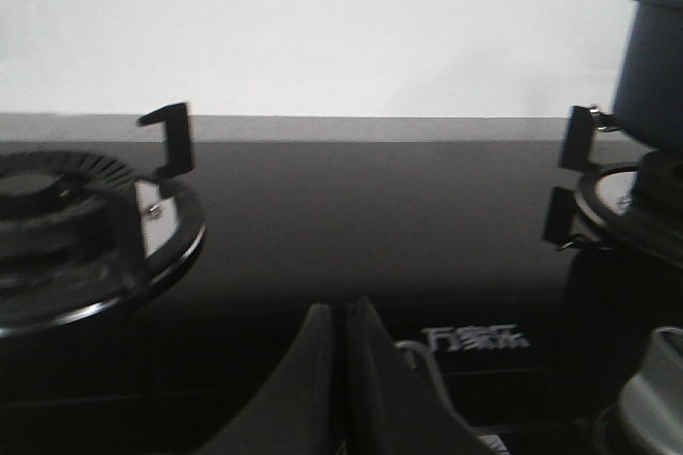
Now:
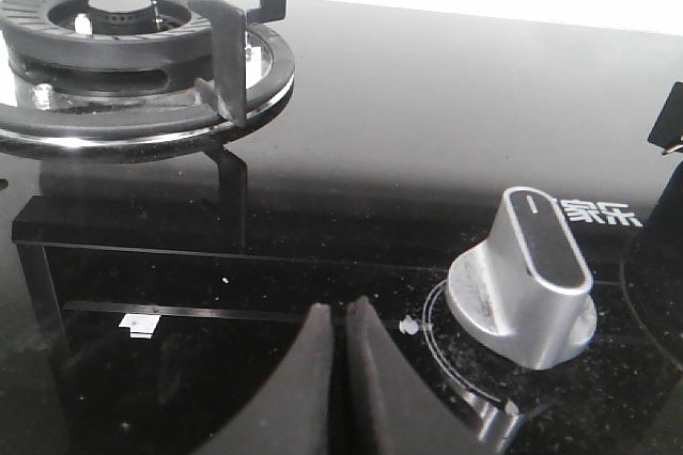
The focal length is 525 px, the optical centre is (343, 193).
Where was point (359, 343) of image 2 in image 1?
on the gripper
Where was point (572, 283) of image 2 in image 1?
hidden
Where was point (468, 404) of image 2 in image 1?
out of view
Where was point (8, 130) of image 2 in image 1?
out of view
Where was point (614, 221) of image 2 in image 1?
[503, 345]
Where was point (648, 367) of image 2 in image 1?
out of view
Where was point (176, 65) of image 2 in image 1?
[82, 239]
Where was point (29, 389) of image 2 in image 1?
out of view
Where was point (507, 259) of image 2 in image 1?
hidden
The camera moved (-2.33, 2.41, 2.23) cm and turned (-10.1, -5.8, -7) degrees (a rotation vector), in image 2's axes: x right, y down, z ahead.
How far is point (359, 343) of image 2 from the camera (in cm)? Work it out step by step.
Match in image 1: it moves with the camera, so can't triangulate
Depth ≈ 8.6 cm
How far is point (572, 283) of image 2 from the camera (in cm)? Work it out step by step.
Match in image 1: hidden, so can't triangulate
Depth ≈ 13.5 cm
